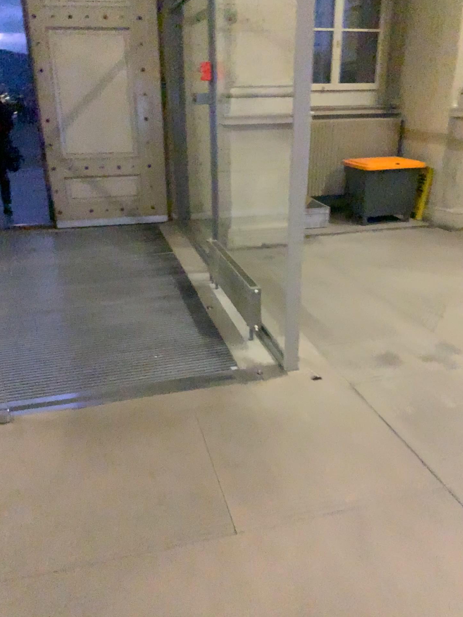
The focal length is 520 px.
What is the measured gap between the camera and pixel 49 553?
6.04ft

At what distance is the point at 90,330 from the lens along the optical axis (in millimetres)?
3557

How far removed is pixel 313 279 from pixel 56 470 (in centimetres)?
283

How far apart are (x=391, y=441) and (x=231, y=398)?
839mm

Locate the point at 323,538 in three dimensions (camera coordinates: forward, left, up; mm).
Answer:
(1897, -335, -839)

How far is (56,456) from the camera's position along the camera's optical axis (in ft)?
7.64

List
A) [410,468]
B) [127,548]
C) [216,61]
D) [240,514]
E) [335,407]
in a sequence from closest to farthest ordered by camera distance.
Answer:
[127,548] < [240,514] < [410,468] < [335,407] < [216,61]

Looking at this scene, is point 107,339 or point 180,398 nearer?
point 180,398

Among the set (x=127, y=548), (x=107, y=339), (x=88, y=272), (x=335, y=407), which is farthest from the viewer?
(x=88, y=272)

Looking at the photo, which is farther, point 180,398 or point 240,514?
point 180,398

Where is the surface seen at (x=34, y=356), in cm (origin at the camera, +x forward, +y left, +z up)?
(322, 122, -30)

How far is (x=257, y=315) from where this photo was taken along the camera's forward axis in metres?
3.49

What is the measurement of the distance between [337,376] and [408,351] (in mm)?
569

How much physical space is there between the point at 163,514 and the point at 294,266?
1.88 metres

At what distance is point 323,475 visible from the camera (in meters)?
2.21

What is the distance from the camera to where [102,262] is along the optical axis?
4.91 meters

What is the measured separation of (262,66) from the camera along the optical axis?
15.8ft

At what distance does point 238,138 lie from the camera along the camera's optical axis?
4956 millimetres

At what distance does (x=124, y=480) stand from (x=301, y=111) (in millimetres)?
3769

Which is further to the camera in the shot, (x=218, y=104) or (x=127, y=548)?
(x=218, y=104)

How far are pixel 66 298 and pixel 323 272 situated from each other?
2219mm

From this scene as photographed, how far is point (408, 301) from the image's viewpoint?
4.00 meters

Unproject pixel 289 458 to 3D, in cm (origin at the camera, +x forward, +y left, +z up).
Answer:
(231, -26, -67)
